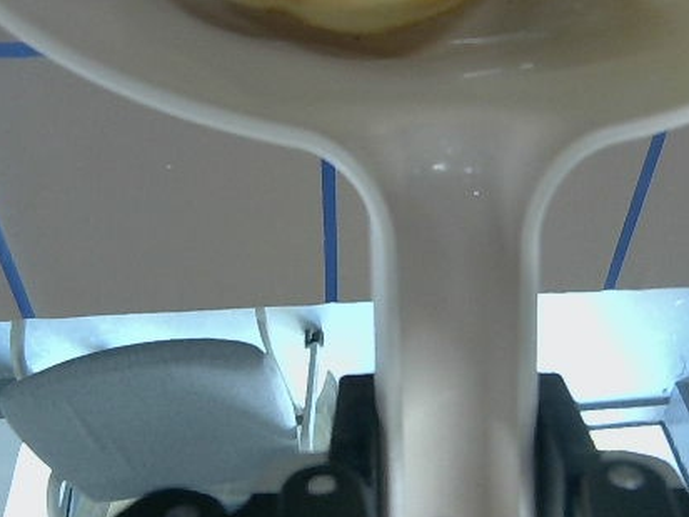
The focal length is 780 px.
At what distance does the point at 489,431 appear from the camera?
0.444 feet

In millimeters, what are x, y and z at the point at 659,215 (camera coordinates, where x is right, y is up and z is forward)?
(254, 34, 614)

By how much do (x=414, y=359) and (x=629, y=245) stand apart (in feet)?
1.797

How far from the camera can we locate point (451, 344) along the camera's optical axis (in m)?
0.135

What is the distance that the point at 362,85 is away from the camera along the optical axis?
0.154 m

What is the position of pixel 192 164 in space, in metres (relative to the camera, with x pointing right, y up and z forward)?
(-0.106, 0.066, 0.551)

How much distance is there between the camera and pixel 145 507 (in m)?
0.104

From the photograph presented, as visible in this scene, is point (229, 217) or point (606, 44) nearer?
point (606, 44)

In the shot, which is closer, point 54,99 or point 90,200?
point 54,99

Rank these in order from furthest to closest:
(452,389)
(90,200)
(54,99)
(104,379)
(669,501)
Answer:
(104,379) → (90,200) → (54,99) → (452,389) → (669,501)

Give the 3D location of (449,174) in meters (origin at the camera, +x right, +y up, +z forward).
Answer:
(0.019, 0.015, 0.137)

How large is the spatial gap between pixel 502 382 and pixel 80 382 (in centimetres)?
143.6

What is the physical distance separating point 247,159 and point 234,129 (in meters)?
0.416

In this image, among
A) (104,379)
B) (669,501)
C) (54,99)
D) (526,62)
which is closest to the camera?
(669,501)

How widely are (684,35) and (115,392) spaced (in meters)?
1.446

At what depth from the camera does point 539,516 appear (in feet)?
0.445

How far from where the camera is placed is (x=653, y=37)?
165 millimetres

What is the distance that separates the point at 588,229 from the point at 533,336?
1.675 ft

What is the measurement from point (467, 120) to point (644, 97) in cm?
3.3

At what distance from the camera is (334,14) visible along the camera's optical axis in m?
0.176

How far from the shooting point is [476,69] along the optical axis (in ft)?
0.546

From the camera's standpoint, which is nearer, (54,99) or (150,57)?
(150,57)

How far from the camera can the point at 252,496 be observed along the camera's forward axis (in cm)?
10.8
